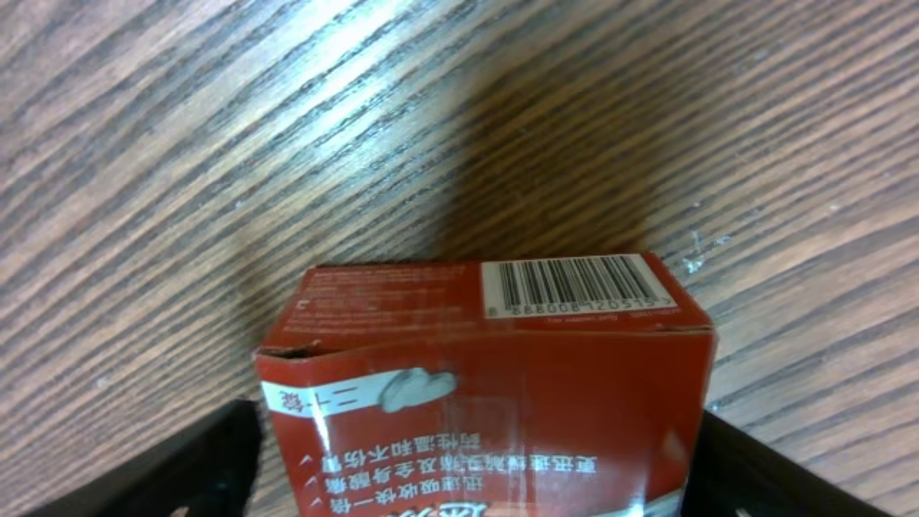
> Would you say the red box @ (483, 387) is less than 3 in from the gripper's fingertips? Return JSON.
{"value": true}
